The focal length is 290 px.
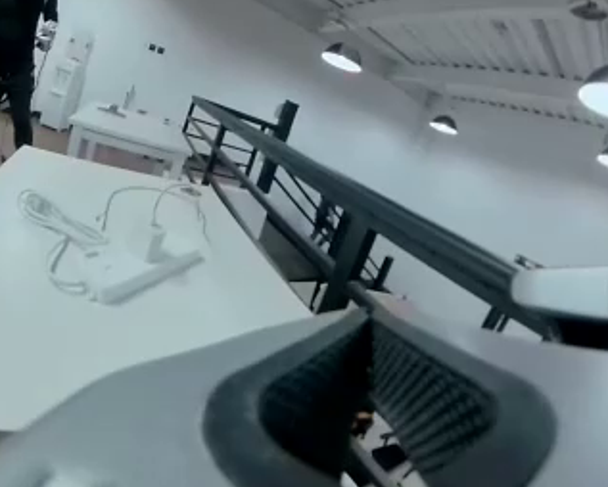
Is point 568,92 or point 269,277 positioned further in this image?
point 568,92

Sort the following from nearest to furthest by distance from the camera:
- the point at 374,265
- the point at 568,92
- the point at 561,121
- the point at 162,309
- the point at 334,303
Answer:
the point at 162,309 → the point at 334,303 → the point at 568,92 → the point at 561,121 → the point at 374,265

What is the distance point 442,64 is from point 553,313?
5065mm

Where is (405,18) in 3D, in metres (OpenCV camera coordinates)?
(1.042, -2.383, 2.329)

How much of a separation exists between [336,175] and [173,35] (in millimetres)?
3760

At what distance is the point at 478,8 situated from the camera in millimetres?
1635

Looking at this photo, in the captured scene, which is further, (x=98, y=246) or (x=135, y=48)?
(x=135, y=48)

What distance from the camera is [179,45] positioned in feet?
10.10

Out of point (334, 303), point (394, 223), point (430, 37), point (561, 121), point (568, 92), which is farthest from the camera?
point (561, 121)

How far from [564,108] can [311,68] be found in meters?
4.27

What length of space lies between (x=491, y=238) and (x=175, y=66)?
579.3 cm

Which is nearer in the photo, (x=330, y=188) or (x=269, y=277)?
(x=269, y=277)

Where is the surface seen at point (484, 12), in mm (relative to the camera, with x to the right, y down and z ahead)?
(1526, -1934, 1639)

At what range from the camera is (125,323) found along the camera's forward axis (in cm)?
36.5

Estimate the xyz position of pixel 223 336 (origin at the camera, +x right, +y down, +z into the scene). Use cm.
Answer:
(-11.4, 13.3, 41.9)

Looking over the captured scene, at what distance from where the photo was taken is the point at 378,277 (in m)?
5.76

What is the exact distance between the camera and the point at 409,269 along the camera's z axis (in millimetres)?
5401

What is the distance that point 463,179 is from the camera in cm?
500.0

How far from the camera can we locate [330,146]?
4759 millimetres

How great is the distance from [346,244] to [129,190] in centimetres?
57.3

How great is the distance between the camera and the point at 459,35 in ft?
8.60

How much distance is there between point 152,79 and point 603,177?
6843mm

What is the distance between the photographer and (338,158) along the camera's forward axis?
4943 mm
